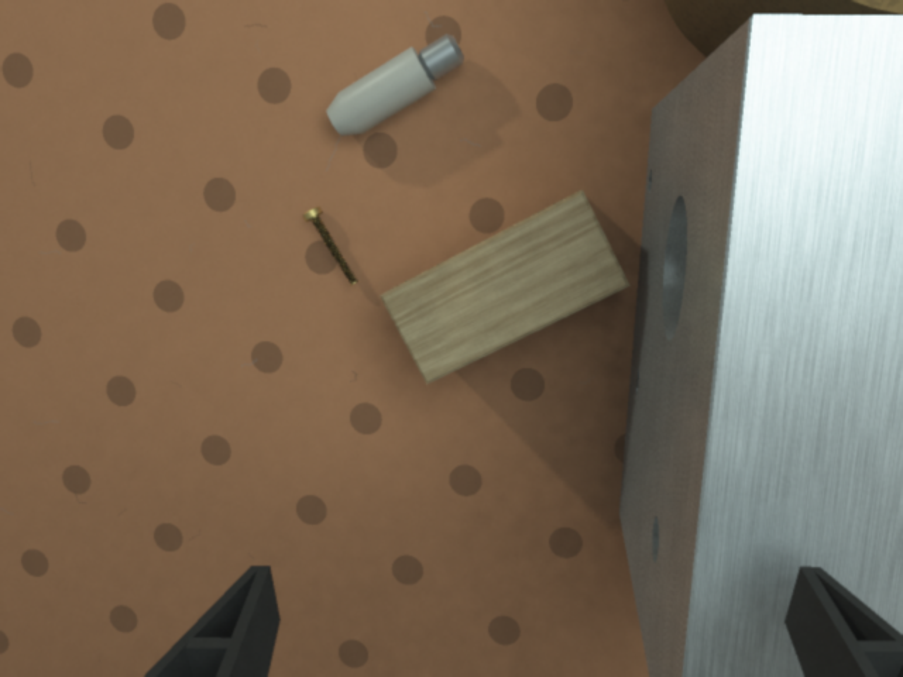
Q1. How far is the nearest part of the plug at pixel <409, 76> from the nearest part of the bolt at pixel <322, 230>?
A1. 2.8 cm

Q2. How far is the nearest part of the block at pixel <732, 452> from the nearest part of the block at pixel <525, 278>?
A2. 0.6 cm

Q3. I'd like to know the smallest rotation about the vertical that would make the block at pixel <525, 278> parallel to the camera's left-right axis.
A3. 28°

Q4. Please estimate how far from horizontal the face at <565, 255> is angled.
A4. 0°

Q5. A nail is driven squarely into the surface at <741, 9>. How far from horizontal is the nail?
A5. 1°

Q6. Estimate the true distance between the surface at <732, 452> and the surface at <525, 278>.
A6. 11.5 cm

